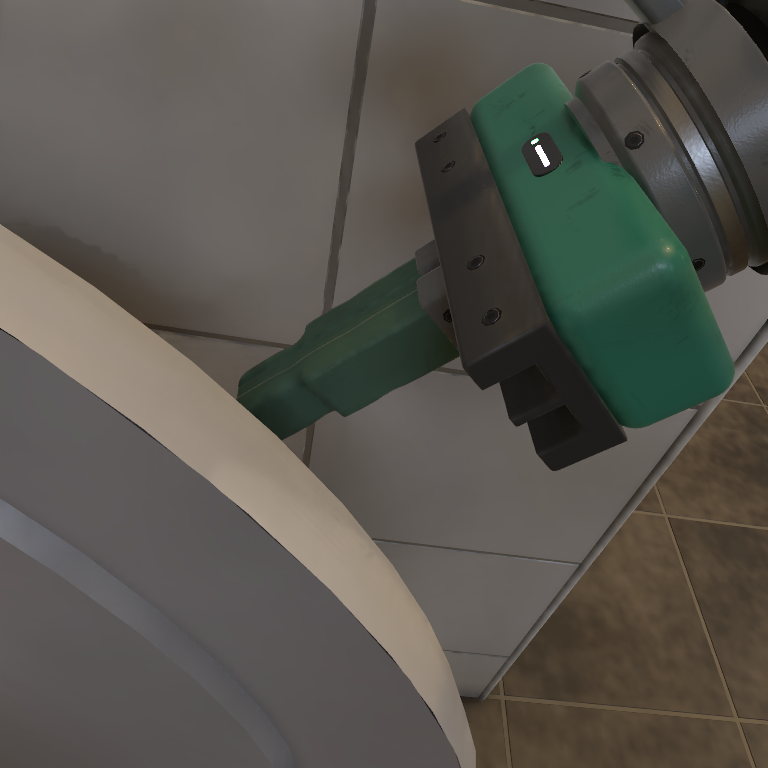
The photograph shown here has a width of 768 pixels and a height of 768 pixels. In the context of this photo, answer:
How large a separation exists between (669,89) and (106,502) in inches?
5.96

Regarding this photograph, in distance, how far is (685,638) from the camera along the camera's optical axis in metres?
0.873

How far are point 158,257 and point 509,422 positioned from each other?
24.1cm

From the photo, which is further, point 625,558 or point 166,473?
point 625,558

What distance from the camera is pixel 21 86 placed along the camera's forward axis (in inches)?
10.93

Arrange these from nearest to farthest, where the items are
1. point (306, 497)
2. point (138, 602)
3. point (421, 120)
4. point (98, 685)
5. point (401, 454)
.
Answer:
1. point (306, 497)
2. point (138, 602)
3. point (98, 685)
4. point (421, 120)
5. point (401, 454)

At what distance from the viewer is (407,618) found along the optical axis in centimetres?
15.6

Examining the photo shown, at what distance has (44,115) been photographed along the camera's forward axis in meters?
0.286

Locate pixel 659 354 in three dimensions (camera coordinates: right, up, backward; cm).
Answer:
(5.7, 0.6, -12.9)

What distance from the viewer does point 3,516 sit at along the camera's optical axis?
6.00 inches

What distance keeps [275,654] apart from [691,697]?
2.776 ft

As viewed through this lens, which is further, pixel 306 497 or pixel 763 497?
pixel 763 497

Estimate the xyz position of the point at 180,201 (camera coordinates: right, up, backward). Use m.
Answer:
(-0.102, 0.092, -0.314)

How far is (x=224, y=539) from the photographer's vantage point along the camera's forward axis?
0.440 ft

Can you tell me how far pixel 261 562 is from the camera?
13.6 centimetres

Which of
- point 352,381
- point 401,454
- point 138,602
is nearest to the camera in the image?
point 138,602

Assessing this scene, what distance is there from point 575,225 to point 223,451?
0.087 meters

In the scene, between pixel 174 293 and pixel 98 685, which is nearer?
pixel 98 685

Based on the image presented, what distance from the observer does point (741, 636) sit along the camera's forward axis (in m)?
0.890

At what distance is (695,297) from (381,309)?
3.49 inches

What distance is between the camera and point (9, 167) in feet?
0.998

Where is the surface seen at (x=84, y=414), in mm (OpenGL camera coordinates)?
(-57, -6, -119)

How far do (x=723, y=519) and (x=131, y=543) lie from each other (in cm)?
110.6
